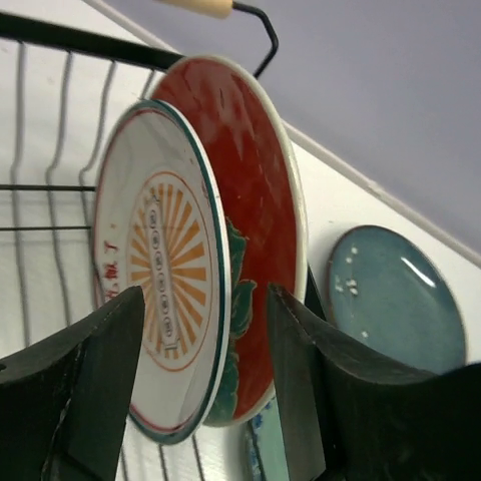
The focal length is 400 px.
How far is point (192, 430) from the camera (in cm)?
18.8
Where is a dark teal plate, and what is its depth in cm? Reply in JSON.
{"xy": [389, 298], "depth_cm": 46.8}
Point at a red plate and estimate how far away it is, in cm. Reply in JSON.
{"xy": [234, 120], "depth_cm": 18.7}
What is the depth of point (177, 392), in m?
0.217
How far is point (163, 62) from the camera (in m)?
0.256
